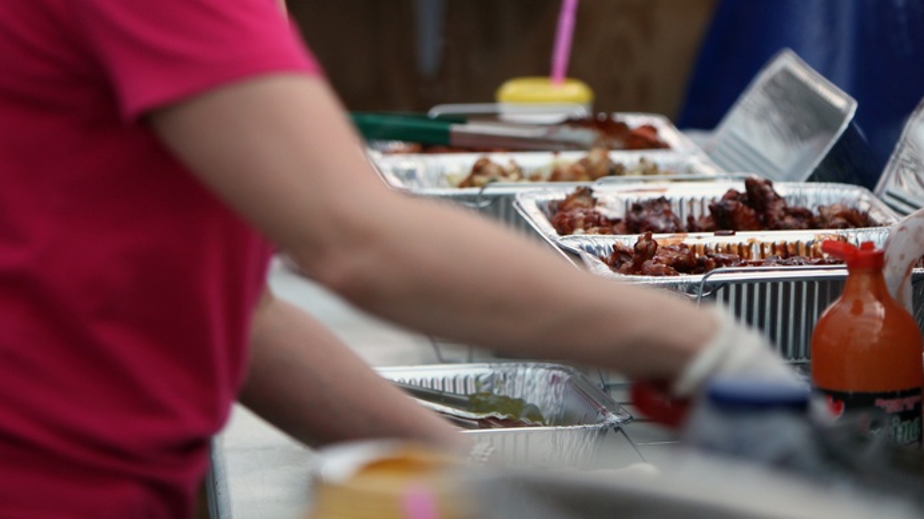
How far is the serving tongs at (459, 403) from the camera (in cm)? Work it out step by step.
Opposite edges: (393, 382), (524, 424)
Actual span ≈ 21.3 cm
Apparent span = sqrt((524 - 393)^2 + (424 - 382)^2) = 138 px
Focal length ≈ 3100 px
Depth = focal length * actual span / apparent span = 3100 * 21.3 / 138 = 478.5 cm
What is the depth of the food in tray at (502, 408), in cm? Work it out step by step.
Opposite edges: (470, 407), (539, 409)
Actual span ≈ 10.8 cm
Apparent span = sqrt((539 - 470)^2 + (409 - 407)^2) = 69 px
Depth = focal length * actual span / apparent span = 3100 * 10.8 / 69 = 485.2 cm
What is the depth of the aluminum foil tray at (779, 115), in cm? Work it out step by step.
Opposite edges: (812, 67), (728, 173)
Actual span ≈ 28.9 cm
Apparent span = sqrt((812 - 728)^2 + (173 - 67)^2) = 135 px
Depth = focal length * actual span / apparent span = 3100 * 28.9 / 135 = 663.6 cm
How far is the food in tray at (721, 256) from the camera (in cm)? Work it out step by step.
Opposite edges: (604, 259), (836, 261)
Actual span ≈ 36.2 cm
Apparent span = sqrt((836 - 604)^2 + (261 - 259)^2) = 232 px
Depth = focal length * actual span / apparent span = 3100 * 36.2 / 232 = 483.7 cm
